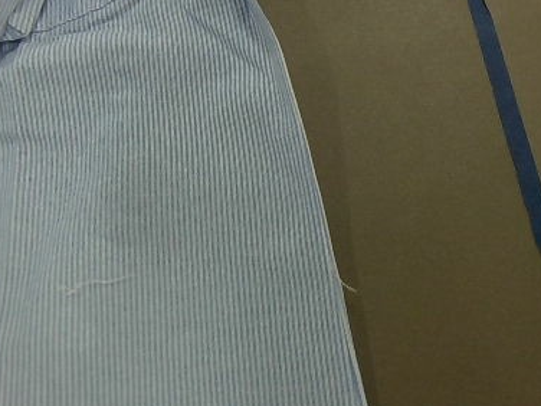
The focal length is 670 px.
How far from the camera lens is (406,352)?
11.19 inches

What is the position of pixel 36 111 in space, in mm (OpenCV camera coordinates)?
(-118, -47, 348)

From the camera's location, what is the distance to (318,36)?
1.112ft

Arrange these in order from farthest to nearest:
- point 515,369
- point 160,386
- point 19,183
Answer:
point 19,183, point 160,386, point 515,369

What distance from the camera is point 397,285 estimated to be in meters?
0.29

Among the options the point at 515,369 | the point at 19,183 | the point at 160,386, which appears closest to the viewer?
the point at 515,369

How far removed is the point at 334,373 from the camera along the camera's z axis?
0.935 feet

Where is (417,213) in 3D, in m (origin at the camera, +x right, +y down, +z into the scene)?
(0.067, 0.005, 0.301)

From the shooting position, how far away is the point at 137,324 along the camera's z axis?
0.31 metres

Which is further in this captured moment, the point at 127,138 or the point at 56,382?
the point at 127,138

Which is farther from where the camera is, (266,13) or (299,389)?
(266,13)

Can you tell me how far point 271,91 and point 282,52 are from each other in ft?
0.09

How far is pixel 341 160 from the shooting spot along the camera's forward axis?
316mm

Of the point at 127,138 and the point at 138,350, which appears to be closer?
the point at 138,350

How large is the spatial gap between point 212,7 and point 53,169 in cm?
11.6

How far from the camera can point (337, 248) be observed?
30.3 cm

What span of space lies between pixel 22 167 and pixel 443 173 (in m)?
0.21

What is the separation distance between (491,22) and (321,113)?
0.10 m

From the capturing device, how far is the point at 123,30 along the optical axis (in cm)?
35.9

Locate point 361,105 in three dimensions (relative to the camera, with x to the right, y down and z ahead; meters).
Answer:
(0.045, -0.048, 0.323)

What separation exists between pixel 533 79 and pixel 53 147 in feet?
0.79

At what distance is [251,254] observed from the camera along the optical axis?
307mm

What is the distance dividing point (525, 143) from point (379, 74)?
0.08 metres
